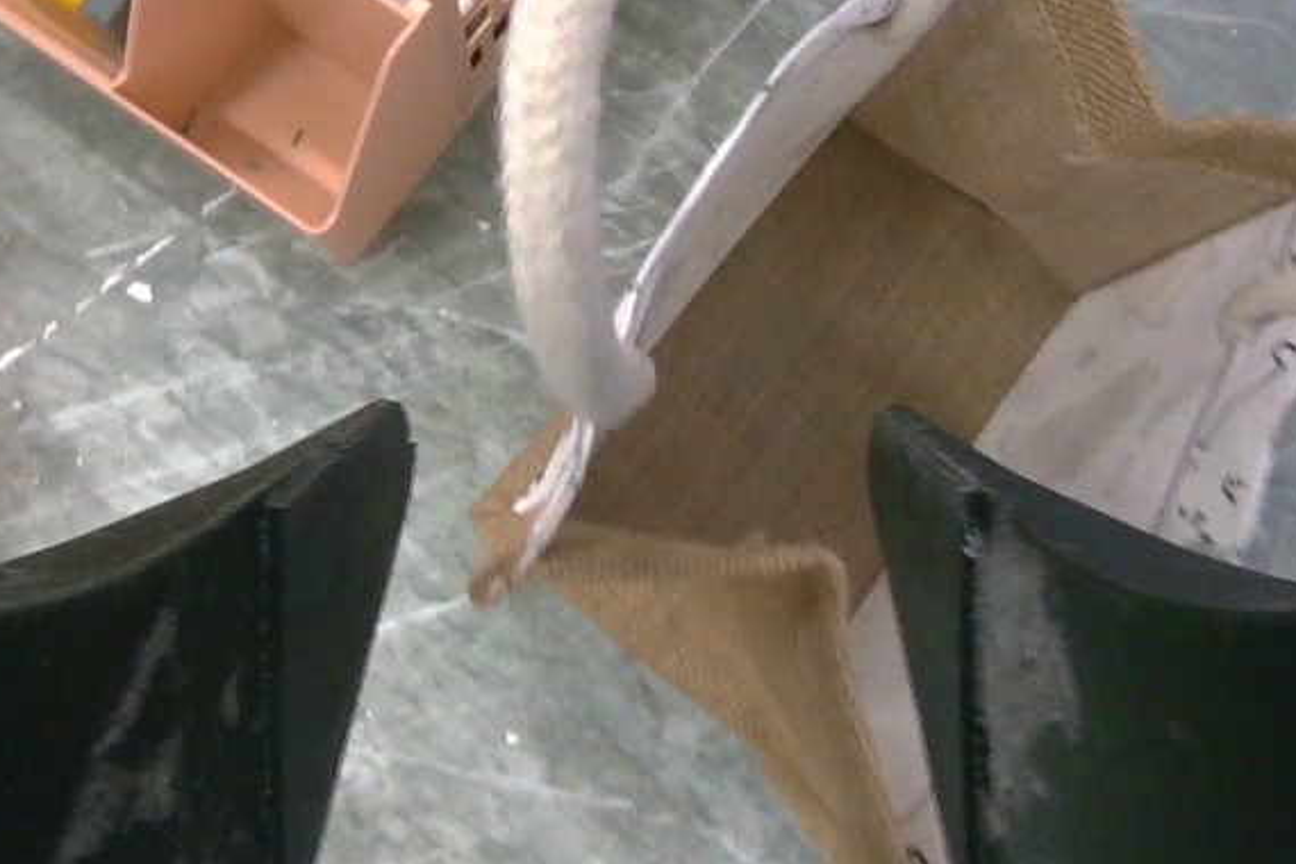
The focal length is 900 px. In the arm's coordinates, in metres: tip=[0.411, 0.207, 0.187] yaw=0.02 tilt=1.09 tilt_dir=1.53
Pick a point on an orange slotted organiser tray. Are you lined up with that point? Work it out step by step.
Orange slotted organiser tray: pixel (314, 92)
Where the gripper would land if lowered vertically: (606, 461)
Offset right in the image ≈ -0.111 m
Offset up in the image ≈ 0.133 m
Image right, in the arm's axes = (cos(yaw), sin(yaw)) = (cos(0.02), sin(0.02)) = (1.000, 0.020)
Image up, in the arm's axes = (-sin(yaw), cos(yaw)) = (-0.020, 1.000)
Move = offset right × image right + offset up × image up = -0.111 × (1.000, 0.020) + 0.133 × (-0.020, 1.000) = (-0.114, 0.131) m
New position = tip + move = (0.411, 0.207) + (-0.114, 0.131) = (0.297, 0.338) m
Length of the move = √((-0.114)² + 0.131²) = 0.174 m
Lined up (within 0.02 m)? 0.174 ≥ 0.02, so no
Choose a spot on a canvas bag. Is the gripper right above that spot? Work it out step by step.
Canvas bag: pixel (960, 160)
Where the gripper would land if lowered vertically: (606, 461)
Offset right in the image ≈ 0.110 m
Offset up in the image ≈ 0.095 m
Image right, in the arm's axes = (cos(yaw), sin(yaw)) = (cos(0.02), sin(0.02)) = (1.000, 0.020)
Image up, in the arm's axes = (-sin(yaw), cos(yaw)) = (-0.020, 1.000)
Move = offset right × image right + offset up × image up = 0.110 × (1.000, 0.020) + 0.095 × (-0.020, 1.000) = (0.108, 0.097) m
New position = tip + move = (0.411, 0.207) + (0.108, 0.097) = (0.519, 0.304) m
Length of the move = √(0.108² + 0.097²) = 0.145 m
Lined up (within 0.02 m)? 0.145 ≥ 0.02, so no
